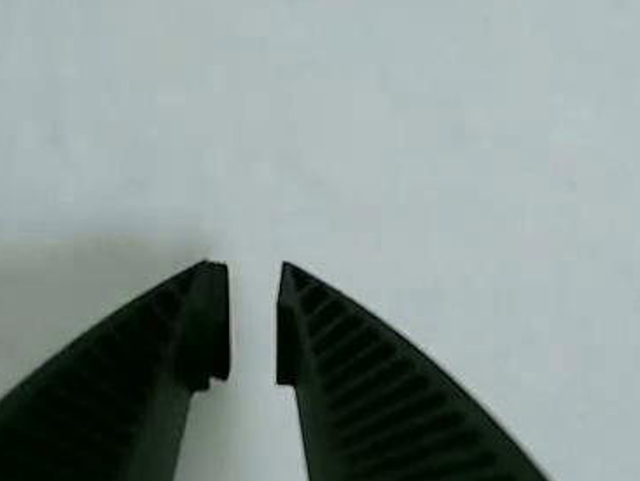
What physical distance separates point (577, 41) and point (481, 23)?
0.076 feet

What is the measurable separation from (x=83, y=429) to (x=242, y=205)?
9.3 cm

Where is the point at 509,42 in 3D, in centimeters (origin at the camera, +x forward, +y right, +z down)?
(18.9, 4.5, -4.7)

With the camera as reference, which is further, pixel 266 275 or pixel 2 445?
pixel 266 275

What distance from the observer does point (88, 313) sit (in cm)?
17.7

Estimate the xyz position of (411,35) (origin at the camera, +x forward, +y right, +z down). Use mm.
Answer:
(186, 22, -49)

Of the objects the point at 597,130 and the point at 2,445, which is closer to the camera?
the point at 2,445

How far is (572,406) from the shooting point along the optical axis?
0.614 ft

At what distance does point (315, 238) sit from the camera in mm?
183

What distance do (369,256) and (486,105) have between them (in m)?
0.045

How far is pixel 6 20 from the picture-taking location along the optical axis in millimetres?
176

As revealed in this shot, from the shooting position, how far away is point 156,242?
0.179 meters

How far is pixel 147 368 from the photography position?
10.7 cm

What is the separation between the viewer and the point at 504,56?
0.618 feet

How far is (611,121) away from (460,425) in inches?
4.61

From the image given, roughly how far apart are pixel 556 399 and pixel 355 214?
62mm

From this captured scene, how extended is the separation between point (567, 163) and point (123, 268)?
0.348 feet

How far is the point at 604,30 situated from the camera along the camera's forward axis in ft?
0.624

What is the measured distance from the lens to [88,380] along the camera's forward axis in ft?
0.336

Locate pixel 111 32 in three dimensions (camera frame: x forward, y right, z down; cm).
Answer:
(17.8, -4.8, -4.8)
